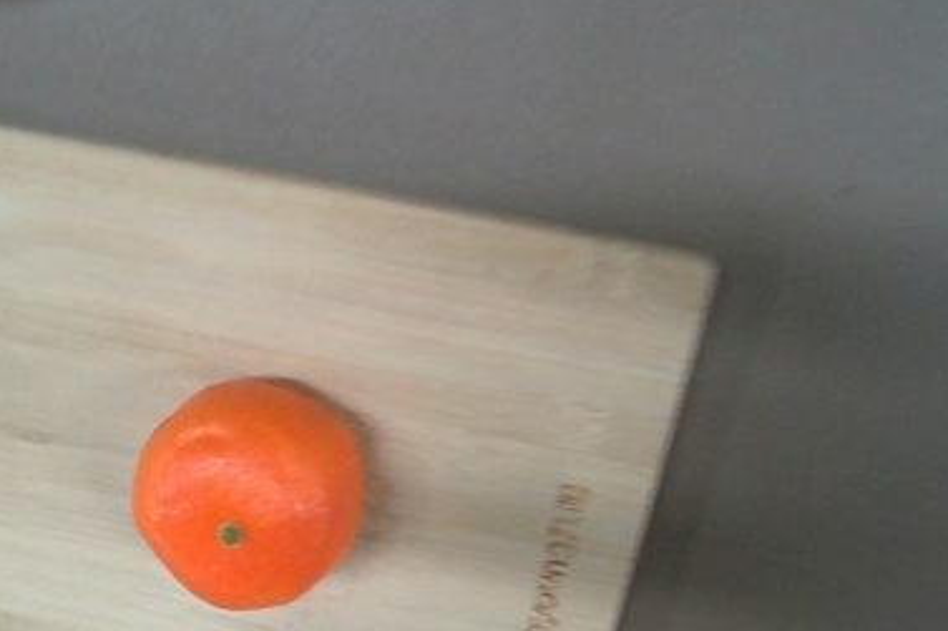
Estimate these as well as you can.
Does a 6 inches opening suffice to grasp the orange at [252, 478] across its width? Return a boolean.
True
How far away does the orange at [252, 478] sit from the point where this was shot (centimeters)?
30.2 centimeters
